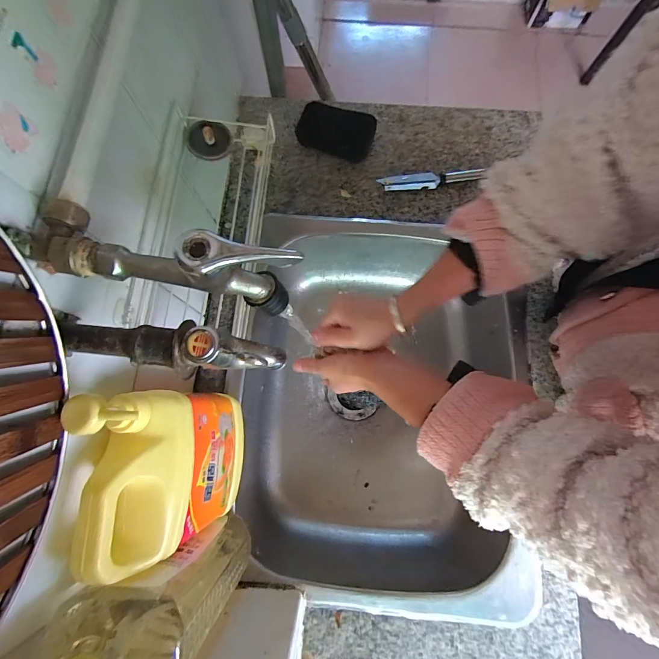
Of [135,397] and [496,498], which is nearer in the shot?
[496,498]

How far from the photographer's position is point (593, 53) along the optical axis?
62.50 inches

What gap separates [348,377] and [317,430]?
0.937 feet

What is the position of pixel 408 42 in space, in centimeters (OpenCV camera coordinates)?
(37.9, -138.5, 163.6)

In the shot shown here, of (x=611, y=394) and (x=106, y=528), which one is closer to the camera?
(x=106, y=528)

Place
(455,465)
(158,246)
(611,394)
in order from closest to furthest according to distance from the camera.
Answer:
(455,465) → (611,394) → (158,246)

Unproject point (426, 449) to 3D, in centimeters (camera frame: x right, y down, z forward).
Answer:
(8.9, 11.0, 31.0)

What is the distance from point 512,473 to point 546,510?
2.9cm

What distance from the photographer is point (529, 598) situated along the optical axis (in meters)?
0.432

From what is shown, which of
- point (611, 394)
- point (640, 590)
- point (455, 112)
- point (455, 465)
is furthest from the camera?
point (455, 112)

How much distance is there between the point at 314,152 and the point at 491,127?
31.3 centimetres

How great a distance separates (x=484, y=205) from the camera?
314 mm

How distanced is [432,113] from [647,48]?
0.405 meters

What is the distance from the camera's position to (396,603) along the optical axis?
43.3 cm

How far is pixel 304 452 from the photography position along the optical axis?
629 millimetres

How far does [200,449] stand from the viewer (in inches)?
13.84

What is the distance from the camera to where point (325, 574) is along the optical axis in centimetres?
45.8

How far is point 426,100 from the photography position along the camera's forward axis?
1777mm

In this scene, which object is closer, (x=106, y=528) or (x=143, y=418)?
(x=106, y=528)

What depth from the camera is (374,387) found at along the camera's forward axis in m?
0.367

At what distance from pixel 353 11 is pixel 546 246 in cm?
196.3

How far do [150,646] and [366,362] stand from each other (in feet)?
1.064

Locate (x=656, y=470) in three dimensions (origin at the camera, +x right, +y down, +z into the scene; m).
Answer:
(0.202, 0.087, 0.210)
